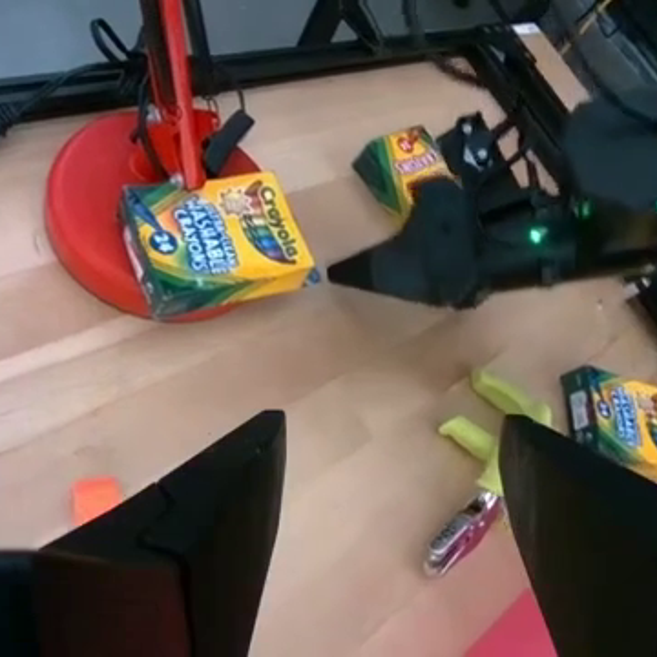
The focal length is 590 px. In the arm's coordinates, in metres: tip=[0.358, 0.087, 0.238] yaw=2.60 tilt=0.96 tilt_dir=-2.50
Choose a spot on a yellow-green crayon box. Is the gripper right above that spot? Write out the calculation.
Yellow-green crayon box: pixel (218, 252)
Spot straight below the gripper: (129, 580)
Offset right in the image ≈ 0.012 m
Offset up in the image ≈ 0.172 m
Image right, in the arm's axes = (cos(yaw), sin(yaw)) = (cos(2.60), sin(2.60)) = (-0.857, 0.516)
Image up, in the arm's axes = (-sin(yaw), cos(yaw)) = (-0.516, -0.857)
Move = offset right × image right + offset up × image up = 0.012 × (-0.857, 0.516) + 0.172 × (-0.516, -0.857) = (-0.099, -0.141) m
Goal = tip + move = (0.358, 0.087) + (-0.099, -0.141) = (0.259, -0.054) m
Length of the move = √((-0.099)² + (-0.141)²) = 0.172 m
Lined up (within 0.02 m)? 0.172 ≥ 0.02, so no
